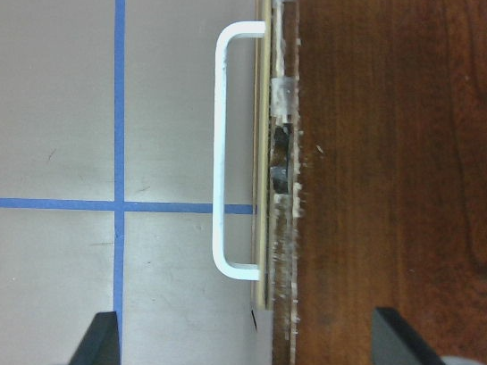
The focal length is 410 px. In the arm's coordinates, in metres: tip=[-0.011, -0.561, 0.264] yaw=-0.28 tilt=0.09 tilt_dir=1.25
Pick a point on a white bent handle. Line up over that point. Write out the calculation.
White bent handle: at (244, 29)
Where the gripper would land: (229, 253)
Offset right in the image ≈ 0.012 m
Offset up in the image ≈ 0.145 m
Image right, in the arm's axes = (cos(yaw), sin(yaw)) = (cos(-0.28), sin(-0.28)) = (0.961, -0.276)
Image up, in the arm's axes = (-sin(yaw), cos(yaw)) = (0.276, 0.961)
Move = offset right × image right + offset up × image up = 0.012 × (0.961, -0.276) + 0.145 × (0.276, 0.961) = (0.052, 0.136) m
Goal = tip + move = (-0.011, -0.561) + (0.052, 0.136) = (0.041, -0.425) m
Distance to move = √(0.052² + 0.136²) = 0.146 m
Already lined up (within 0.02 m)? 0.146 ≥ 0.02, so no
